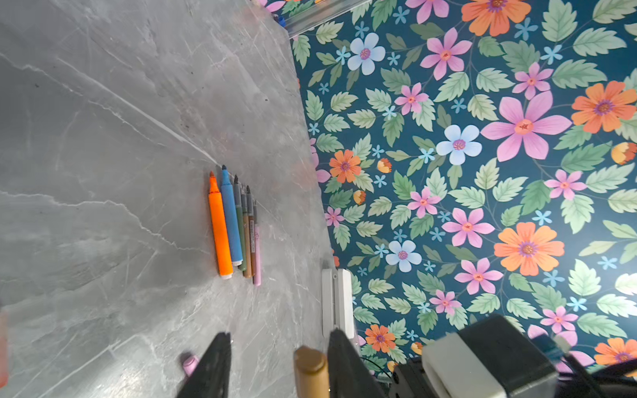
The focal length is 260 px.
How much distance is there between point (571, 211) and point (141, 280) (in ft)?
2.652

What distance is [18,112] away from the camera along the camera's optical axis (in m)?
0.146

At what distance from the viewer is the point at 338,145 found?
29.39 inches

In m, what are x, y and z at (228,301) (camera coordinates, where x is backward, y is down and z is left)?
(-0.316, 0.120, 0.114)

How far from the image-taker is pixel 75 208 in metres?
0.171

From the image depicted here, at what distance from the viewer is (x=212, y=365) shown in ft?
0.235

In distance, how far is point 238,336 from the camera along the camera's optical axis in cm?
32.5

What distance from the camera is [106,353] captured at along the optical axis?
7.04 inches

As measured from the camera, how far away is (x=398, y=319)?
0.812m

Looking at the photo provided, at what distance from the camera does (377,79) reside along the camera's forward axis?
68.2cm

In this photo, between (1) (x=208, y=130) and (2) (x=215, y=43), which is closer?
(1) (x=208, y=130)

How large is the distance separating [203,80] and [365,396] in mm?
360

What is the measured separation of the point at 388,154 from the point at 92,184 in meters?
0.649

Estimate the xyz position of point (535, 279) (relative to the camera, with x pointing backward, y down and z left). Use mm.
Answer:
(-687, 175, -497)

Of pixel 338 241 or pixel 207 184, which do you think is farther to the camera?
pixel 338 241

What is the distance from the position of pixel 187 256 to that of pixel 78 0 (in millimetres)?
233

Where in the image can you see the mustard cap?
(311, 381)

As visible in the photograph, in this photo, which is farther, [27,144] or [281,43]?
[281,43]
